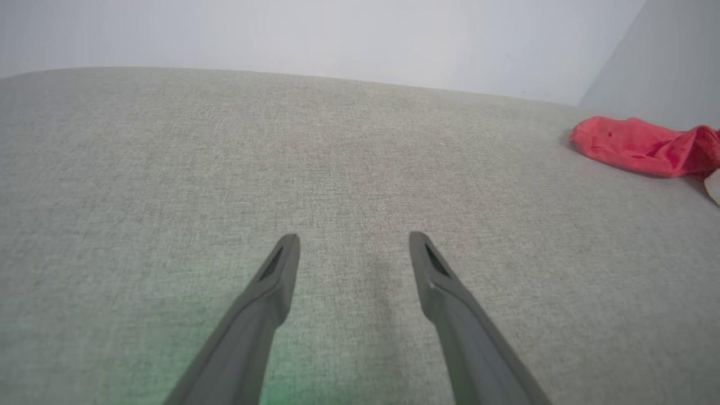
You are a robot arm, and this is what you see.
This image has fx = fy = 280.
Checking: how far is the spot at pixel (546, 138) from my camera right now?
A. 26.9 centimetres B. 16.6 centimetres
A.
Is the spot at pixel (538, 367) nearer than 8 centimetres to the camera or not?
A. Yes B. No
B.
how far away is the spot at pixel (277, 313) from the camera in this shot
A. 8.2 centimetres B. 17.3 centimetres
A.
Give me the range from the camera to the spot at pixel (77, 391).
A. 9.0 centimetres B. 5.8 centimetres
A.
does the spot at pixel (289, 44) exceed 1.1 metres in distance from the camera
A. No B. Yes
A.
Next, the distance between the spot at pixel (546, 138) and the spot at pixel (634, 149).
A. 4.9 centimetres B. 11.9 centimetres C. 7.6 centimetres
C.
